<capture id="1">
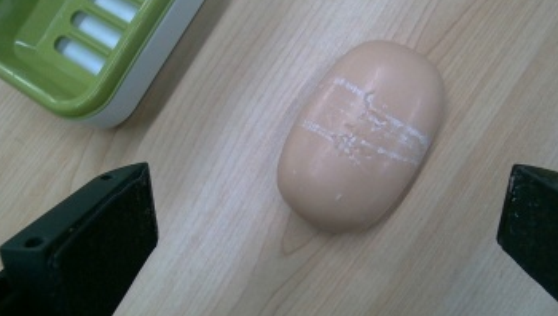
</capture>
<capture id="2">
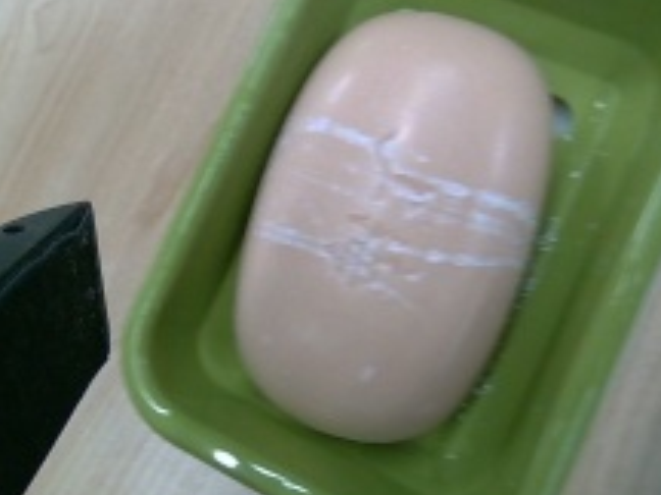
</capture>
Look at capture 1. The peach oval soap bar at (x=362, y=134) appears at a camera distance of 147mm.
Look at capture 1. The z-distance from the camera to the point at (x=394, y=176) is 146mm.
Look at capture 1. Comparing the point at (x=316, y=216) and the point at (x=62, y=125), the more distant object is the point at (x=62, y=125).
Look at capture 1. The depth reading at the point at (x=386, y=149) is 146mm.
